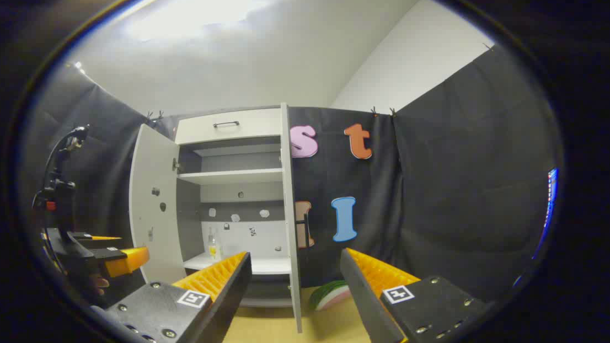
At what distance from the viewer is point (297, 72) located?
2157 mm

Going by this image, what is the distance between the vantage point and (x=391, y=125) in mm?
1287

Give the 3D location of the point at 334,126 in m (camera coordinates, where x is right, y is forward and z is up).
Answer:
(0.211, 1.199, 0.365)

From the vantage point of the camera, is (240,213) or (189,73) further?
(189,73)

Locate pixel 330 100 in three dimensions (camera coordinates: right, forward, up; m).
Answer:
(0.482, 2.956, 1.462)

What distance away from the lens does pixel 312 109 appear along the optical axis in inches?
47.84

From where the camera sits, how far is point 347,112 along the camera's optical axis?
1.269 metres

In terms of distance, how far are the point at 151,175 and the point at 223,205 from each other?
497 mm

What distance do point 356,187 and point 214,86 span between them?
8.059ft

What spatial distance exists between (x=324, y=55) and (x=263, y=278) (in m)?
2.700

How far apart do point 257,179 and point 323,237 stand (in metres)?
0.558

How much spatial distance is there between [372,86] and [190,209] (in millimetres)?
2172

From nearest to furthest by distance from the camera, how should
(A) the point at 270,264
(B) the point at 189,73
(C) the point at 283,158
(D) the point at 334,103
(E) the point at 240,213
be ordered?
1. (C) the point at 283,158
2. (A) the point at 270,264
3. (E) the point at 240,213
4. (B) the point at 189,73
5. (D) the point at 334,103

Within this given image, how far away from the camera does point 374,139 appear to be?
121.5cm

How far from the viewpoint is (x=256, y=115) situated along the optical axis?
0.726m

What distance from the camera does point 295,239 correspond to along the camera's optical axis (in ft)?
1.259

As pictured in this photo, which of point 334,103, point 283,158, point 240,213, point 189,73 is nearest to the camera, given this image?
point 283,158

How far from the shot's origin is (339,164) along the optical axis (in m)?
1.115

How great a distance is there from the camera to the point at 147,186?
406 millimetres

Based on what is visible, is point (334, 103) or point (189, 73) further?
point (334, 103)

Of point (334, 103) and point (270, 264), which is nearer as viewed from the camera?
point (270, 264)

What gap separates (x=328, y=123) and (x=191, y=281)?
1.241 meters

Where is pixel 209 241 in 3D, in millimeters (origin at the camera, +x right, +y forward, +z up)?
(-533, 818, -445)
